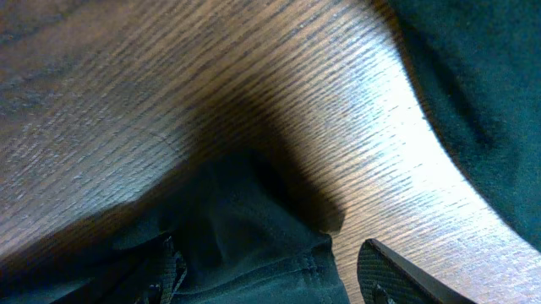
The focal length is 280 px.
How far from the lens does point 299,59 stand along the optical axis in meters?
0.07

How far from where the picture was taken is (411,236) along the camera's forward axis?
10.7 centimetres

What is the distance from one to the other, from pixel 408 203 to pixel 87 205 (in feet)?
0.38

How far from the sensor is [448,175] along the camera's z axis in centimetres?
9.3

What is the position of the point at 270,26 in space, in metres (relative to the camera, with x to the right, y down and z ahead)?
(0.001, -0.032, 0.069)

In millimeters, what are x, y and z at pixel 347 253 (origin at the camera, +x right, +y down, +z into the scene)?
(33, 42, 112)

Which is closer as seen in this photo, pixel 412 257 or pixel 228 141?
pixel 228 141

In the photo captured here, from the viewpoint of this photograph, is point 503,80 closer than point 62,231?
Yes

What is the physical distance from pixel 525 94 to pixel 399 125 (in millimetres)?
29

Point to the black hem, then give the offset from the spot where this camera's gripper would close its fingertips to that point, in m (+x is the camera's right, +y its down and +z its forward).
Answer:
[253, 236], offset (-0.005, -0.005, 0.000)

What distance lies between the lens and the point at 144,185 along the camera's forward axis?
0.09 metres

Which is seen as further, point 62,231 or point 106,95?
point 62,231

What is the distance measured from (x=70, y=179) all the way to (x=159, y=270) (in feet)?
0.15

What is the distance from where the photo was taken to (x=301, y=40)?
0.233 feet

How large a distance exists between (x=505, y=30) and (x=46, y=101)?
0.12 metres

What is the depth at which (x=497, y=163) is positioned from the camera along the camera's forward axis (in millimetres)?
81

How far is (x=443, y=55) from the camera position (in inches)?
2.56

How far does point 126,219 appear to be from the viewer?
102 millimetres
